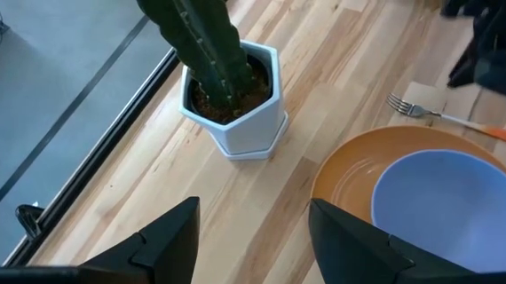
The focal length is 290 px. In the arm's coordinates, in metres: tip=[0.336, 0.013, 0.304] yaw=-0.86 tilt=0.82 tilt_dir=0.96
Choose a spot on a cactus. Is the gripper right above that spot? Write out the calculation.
Cactus: pixel (199, 49)
Going straight down, the gripper lands at: (301, 274)
Offset right in the image: about -0.067 m
Offset up in the image: about 0.189 m
Image right, in the arm's axes = (cos(yaw), sin(yaw)) = (cos(-0.86), sin(-0.86)) = (0.652, -0.758)
Image up, in the arm's axes = (-sin(yaw), cos(yaw)) = (0.758, 0.652)
Move = offset right * image right + offset up * image up = -0.067 * (0.652, -0.758) + 0.189 * (0.758, 0.652) = (0.100, 0.174) m
Target = tip + move = (0.336, 0.013) + (0.100, 0.174) = (0.436, 0.187) m
Length of the move = sqrt(0.100^2 + 0.174^2) = 0.201 m
Lined up (within 0.02 m)? 0.201 >= 0.02, so no
